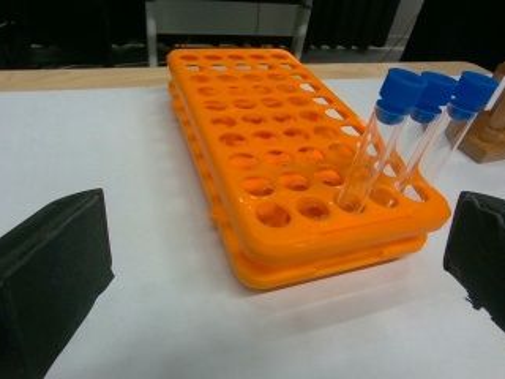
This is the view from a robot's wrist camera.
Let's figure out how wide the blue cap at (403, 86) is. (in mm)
15 mm
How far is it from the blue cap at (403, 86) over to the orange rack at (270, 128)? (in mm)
109 mm
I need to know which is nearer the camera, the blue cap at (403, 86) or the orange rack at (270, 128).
the blue cap
